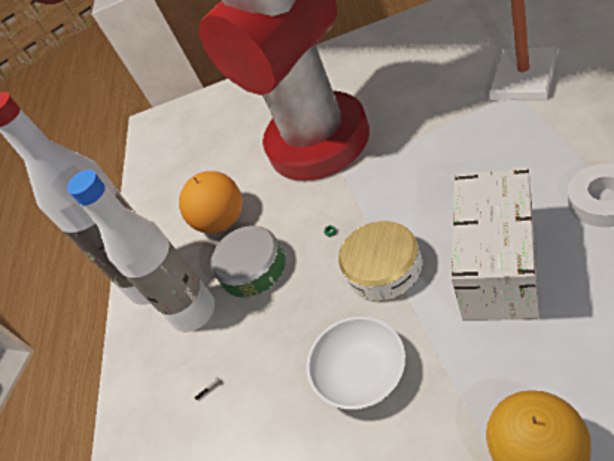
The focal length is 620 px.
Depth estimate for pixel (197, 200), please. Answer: 75.0 cm
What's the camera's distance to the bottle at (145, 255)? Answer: 61.7 cm
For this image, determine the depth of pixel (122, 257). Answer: 61.2 cm
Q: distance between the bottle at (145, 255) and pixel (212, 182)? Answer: 17.0 cm
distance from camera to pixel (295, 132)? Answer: 78.1 cm
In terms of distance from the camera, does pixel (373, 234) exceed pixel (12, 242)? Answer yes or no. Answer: no
